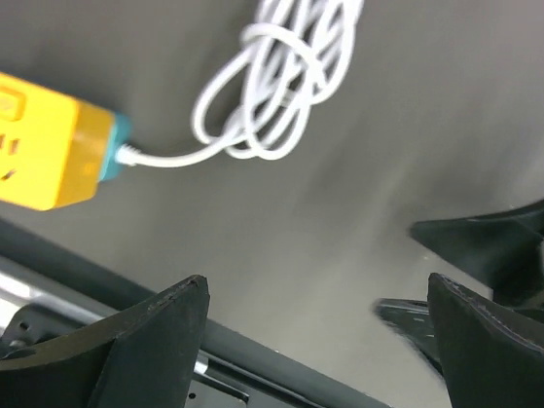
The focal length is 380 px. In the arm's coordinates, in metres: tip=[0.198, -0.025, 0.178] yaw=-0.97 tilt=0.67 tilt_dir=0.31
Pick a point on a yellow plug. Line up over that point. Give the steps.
Yellow plug: pixel (37, 147)
Spot straight below the gripper: (273, 211)
Offset right in the picture ≈ -0.129 m
Offset up in the picture ≈ 0.053 m
Picture right, in the arm's axes = (cos(yaw), sin(yaw)) = (cos(-0.97), sin(-0.97)) = (0.565, -0.825)
Picture up, in the arm's axes = (-sin(yaw), cos(yaw)) = (0.825, 0.565)
Move = offset right × picture right + offset up × picture up = -0.129 × (0.565, -0.825) + 0.053 × (0.825, 0.565) = (-0.029, 0.136) m
Target = tip + move = (0.198, -0.025) + (-0.029, 0.136) = (0.169, 0.111) m
Distance to move = √((-0.029)² + 0.136²) = 0.139 m
Lined up to begin with (within 0.02 m)? 0.139 ≥ 0.02, so no
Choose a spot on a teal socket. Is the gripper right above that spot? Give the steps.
Teal socket: pixel (110, 169)
Spot straight below the gripper: (273, 211)
Offset right in the picture ≈ -0.116 m
Offset up in the picture ≈ 0.037 m
Picture right, in the arm's axes = (cos(yaw), sin(yaw)) = (cos(-0.97), sin(-0.97)) = (0.565, -0.825)
Picture up, in the arm's axes = (-sin(yaw), cos(yaw)) = (0.825, 0.565)
Move = offset right × picture right + offset up × picture up = -0.116 × (0.565, -0.825) + 0.037 × (0.825, 0.565) = (-0.035, 0.117) m
Target = tip + move = (0.198, -0.025) + (-0.035, 0.117) = (0.163, 0.092) m
Distance to move = √((-0.035)² + 0.117²) = 0.122 m
Lined up (within 0.02 m)? 0.122 ≥ 0.02, so no
